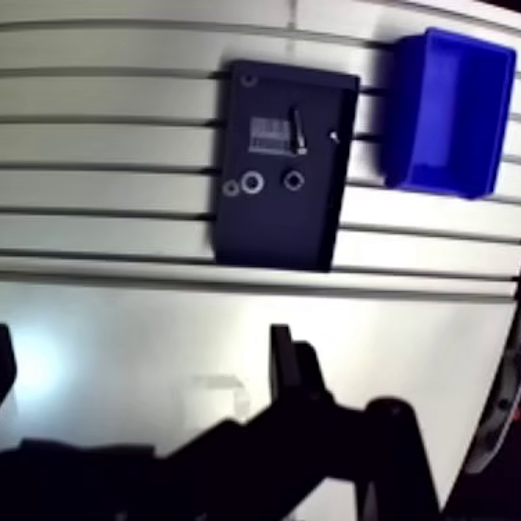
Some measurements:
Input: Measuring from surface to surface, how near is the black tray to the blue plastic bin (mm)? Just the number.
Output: 36
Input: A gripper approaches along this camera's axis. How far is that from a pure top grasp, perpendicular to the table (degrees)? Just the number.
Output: 19
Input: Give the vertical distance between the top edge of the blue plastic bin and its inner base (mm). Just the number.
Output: 72
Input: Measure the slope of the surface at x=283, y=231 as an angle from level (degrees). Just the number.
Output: 2
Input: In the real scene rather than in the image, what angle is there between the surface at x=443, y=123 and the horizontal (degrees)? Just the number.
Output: 1
